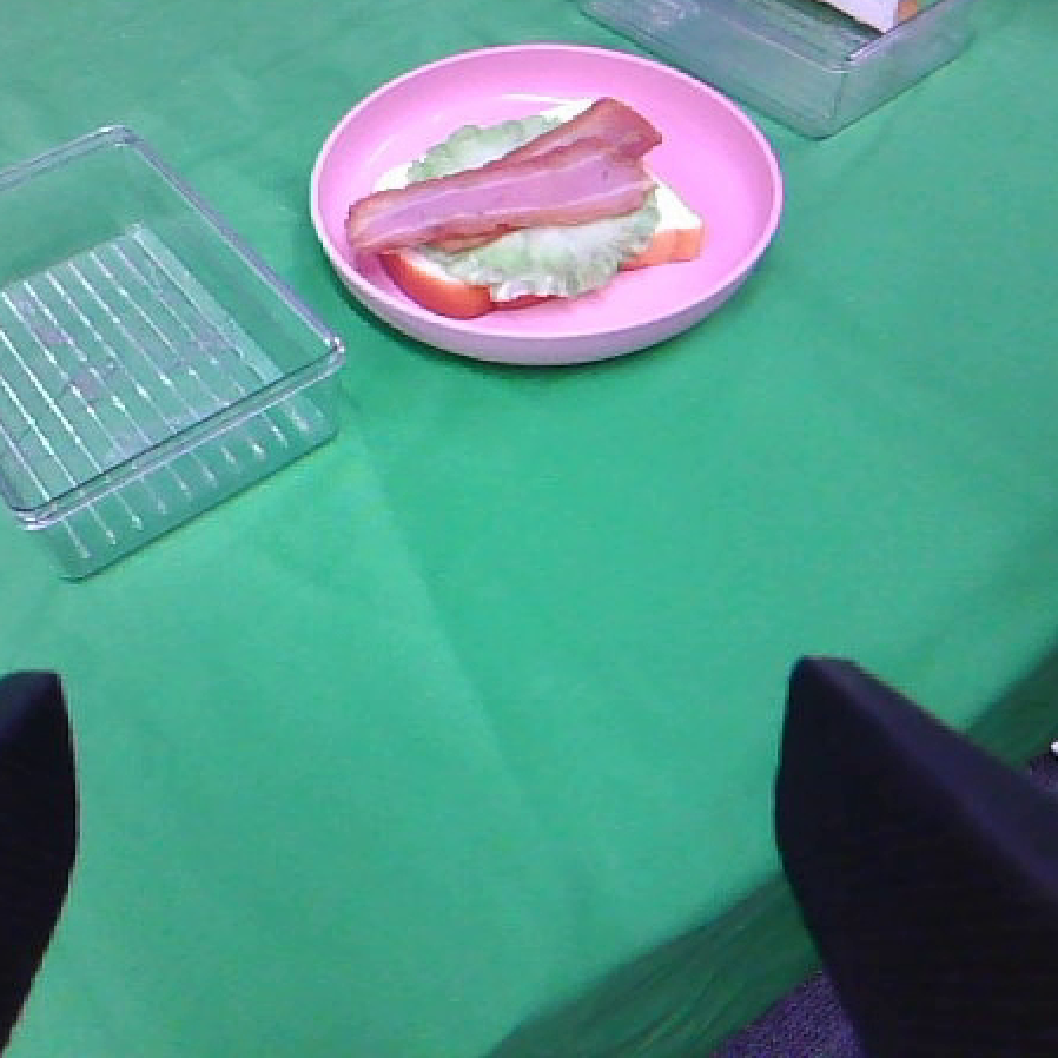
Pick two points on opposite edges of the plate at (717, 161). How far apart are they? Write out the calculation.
True span ≈ 20.6 cm
Opposite edges: (312, 205), (781, 205)
Span in the image = 781 − 312 = 469 px
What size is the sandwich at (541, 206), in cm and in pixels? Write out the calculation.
True span ≈ 14.1 cm
Opposite edges: (355, 250), (660, 179)
Span in the image = √((660 − 355)² + (250 − 179)²) = 313 px
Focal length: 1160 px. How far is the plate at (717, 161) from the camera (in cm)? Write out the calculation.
Depth = focal length × true span ÷ span in the image = 1160 × 20.6 ÷ 469 = 51.0 cm
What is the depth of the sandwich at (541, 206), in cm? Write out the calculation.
Depth = focal length × true span ÷ span in the image = 1160 × 14.1 ÷ 313 = 52.3 cm
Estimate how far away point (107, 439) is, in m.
0.475
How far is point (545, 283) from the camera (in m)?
0.493
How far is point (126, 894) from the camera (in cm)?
35.7
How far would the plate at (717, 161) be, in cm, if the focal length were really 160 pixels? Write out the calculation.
Depth = focal length × true span ÷ span in the image = 160 × 20.6 ÷ 469 = 7.0 cm
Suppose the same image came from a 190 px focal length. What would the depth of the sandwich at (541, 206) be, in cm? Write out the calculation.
Depth = focal length × true span ÷ span in the image = 190 × 14.1 ÷ 313 = 8.6 cm
